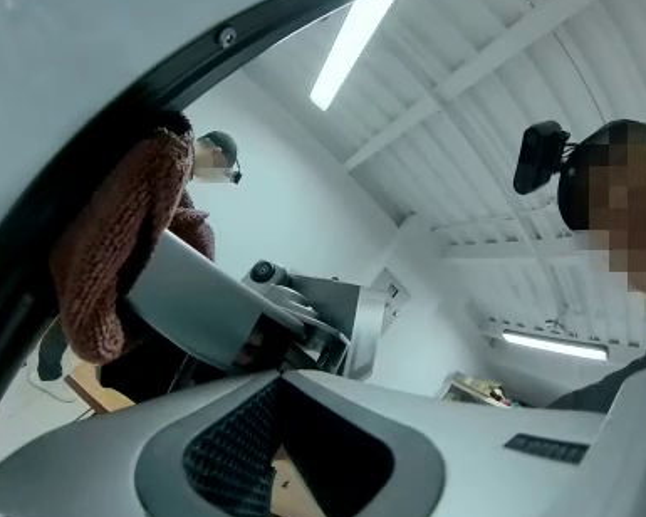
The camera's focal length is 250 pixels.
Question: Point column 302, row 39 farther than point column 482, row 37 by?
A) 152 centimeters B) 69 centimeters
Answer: B

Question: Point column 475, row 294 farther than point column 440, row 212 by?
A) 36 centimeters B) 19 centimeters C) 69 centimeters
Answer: C

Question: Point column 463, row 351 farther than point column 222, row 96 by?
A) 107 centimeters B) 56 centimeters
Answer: A

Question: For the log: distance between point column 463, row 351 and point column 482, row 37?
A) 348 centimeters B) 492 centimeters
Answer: A

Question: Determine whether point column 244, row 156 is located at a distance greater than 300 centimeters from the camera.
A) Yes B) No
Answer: B

